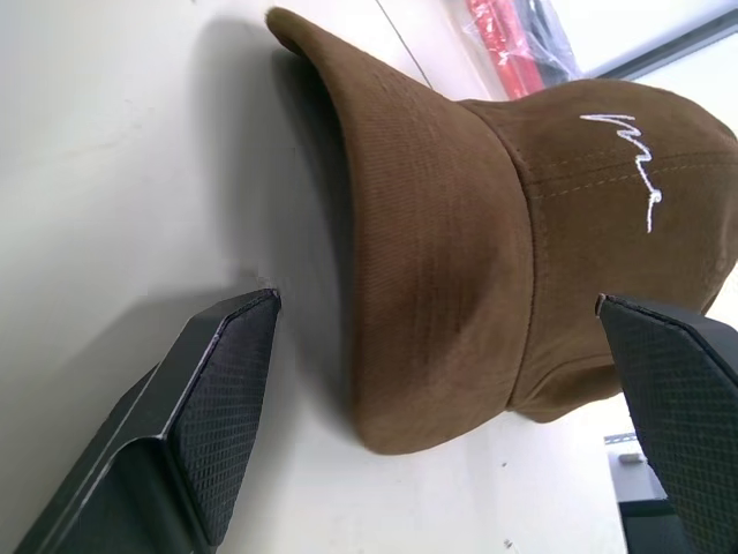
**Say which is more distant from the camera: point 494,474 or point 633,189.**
point 494,474

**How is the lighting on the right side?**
Bright and overexposed

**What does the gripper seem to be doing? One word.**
Grasping

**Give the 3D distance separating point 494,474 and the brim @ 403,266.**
approx. 5in

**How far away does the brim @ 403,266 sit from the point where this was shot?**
approx. 4in

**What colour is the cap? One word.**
Brown

